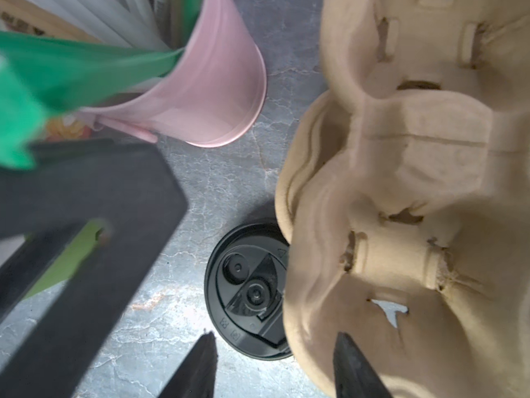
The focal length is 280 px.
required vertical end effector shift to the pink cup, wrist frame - 6.1 cm up
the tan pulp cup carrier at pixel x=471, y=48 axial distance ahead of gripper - 9.1 cm
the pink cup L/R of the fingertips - left
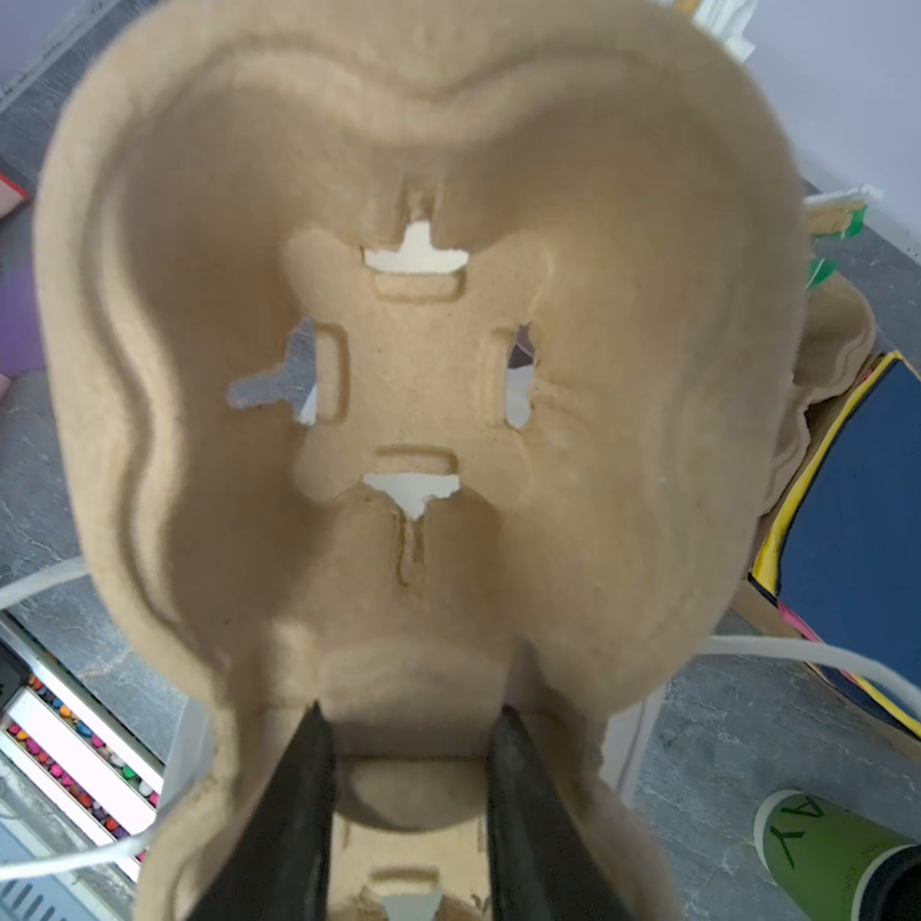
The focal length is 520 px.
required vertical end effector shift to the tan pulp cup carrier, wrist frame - 9.1 cm up
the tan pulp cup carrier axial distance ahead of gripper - 1.5 cm
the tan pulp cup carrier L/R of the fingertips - left
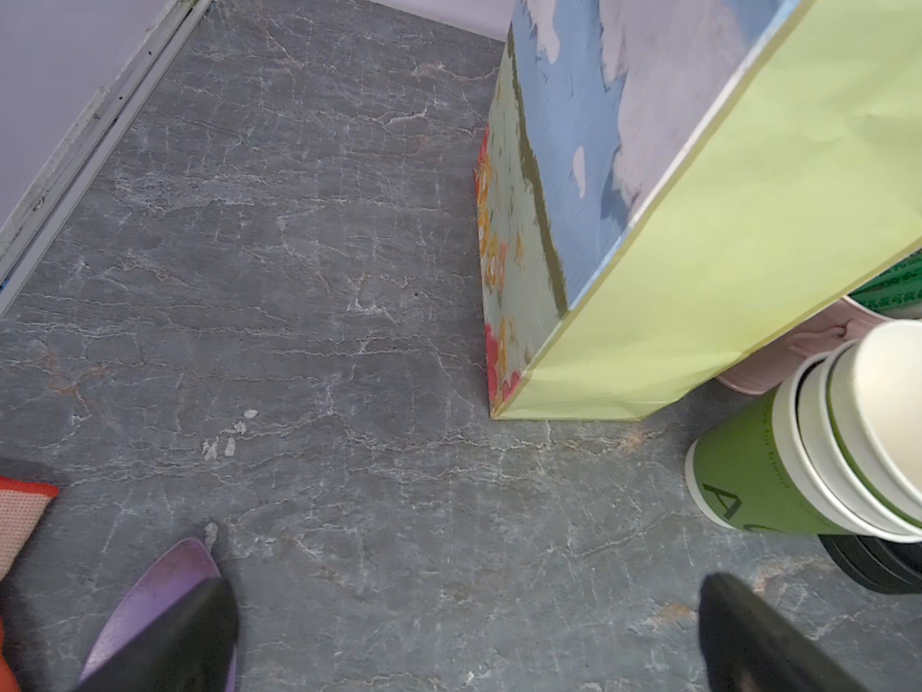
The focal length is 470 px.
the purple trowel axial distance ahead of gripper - 10.9 cm
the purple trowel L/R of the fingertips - left
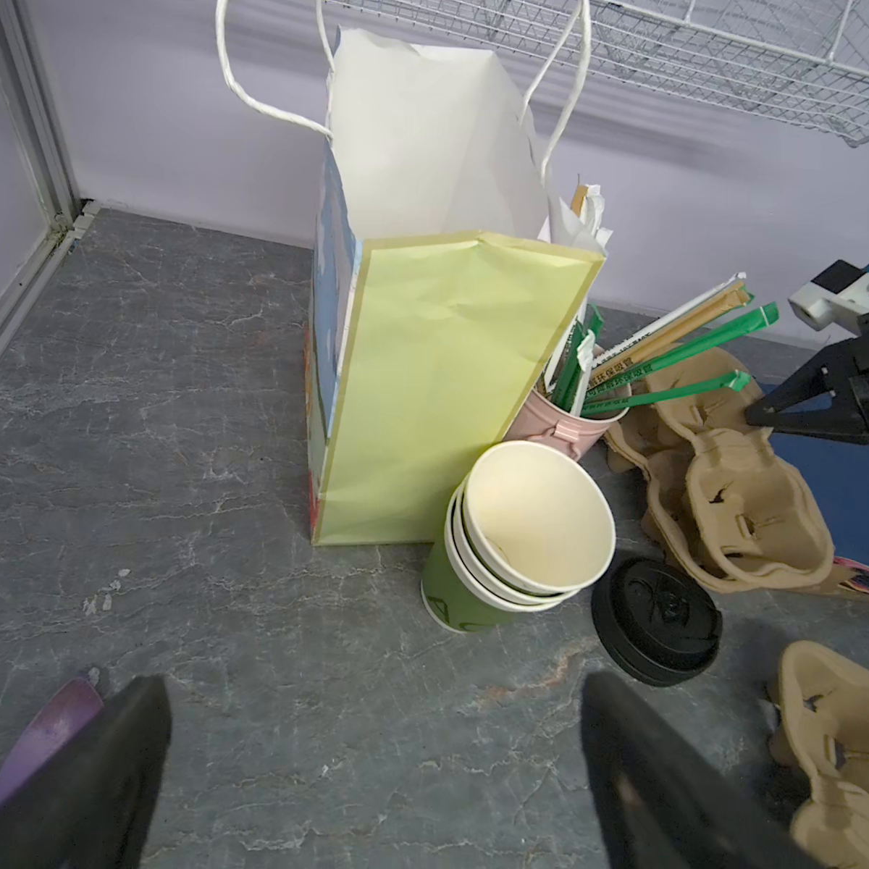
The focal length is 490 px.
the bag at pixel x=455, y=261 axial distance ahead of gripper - 15.0 cm
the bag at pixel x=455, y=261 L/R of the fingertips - right
